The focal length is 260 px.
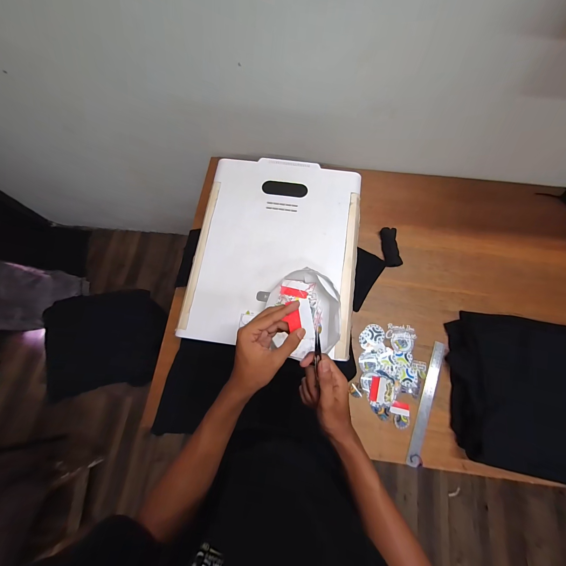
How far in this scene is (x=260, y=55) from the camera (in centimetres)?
97.3

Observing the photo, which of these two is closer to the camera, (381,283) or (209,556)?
(209,556)

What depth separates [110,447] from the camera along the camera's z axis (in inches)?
53.92

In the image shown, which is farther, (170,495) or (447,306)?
(447,306)

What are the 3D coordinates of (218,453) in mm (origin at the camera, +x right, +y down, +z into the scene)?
(-95, 252, 379)

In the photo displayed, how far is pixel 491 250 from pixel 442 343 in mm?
342

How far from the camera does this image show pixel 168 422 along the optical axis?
27.10 inches

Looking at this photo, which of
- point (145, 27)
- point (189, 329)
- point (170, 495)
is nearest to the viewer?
point (170, 495)

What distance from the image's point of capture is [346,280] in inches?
24.59

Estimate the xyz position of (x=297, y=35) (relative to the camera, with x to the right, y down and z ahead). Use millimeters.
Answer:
(54, -894, 928)

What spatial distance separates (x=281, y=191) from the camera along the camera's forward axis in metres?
0.699

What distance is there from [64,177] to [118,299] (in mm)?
1028

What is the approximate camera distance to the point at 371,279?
2.608 feet

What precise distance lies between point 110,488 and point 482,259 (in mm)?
1950

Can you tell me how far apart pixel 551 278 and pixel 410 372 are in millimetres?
534

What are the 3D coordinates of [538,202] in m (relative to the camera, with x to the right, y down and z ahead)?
(0.859, -0.270, 0.864)

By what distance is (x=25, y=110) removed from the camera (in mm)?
1191

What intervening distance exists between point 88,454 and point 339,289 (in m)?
1.616

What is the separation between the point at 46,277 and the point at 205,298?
163.6cm

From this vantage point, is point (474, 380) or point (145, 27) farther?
point (145, 27)

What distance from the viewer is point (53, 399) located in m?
1.014

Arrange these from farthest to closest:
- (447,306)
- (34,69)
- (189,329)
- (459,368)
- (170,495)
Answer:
(34,69)
(447,306)
(459,368)
(189,329)
(170,495)

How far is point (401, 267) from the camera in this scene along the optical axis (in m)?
0.801
